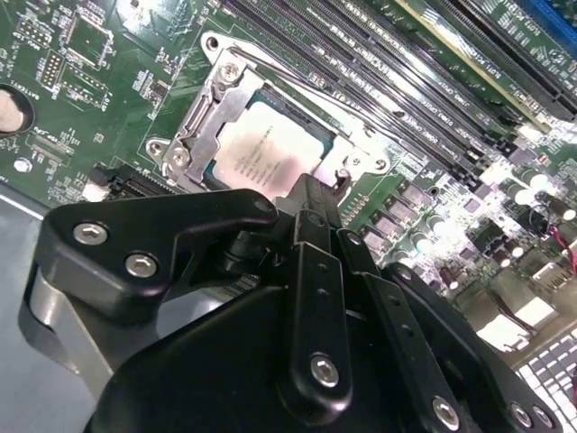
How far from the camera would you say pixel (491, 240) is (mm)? 186 mm
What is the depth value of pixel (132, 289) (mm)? 66 mm
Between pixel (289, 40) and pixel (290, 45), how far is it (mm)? 2 mm
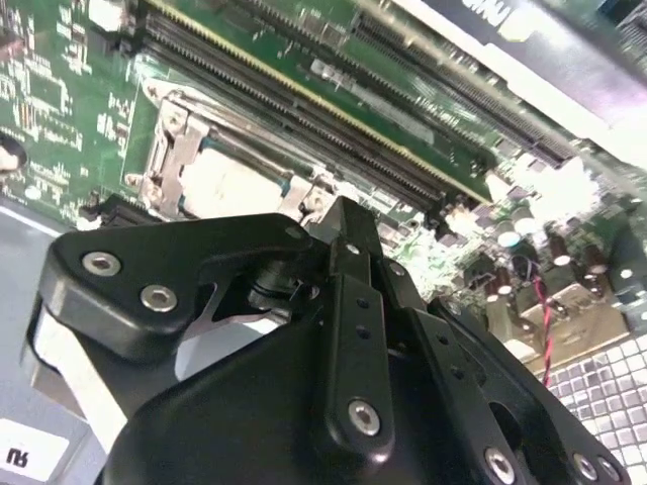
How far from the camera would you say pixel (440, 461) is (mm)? 70 mm
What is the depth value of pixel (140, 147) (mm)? 188 mm
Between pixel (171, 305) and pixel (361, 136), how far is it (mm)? 110 mm
